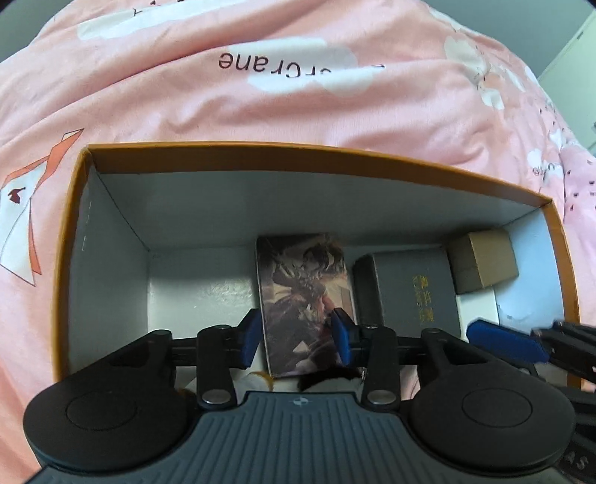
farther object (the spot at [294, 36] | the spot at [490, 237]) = the spot at [294, 36]
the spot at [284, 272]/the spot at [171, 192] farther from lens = the spot at [284, 272]
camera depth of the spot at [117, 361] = 7 centimeters
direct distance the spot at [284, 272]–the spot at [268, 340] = 4 centimeters
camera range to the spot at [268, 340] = 15 centimeters
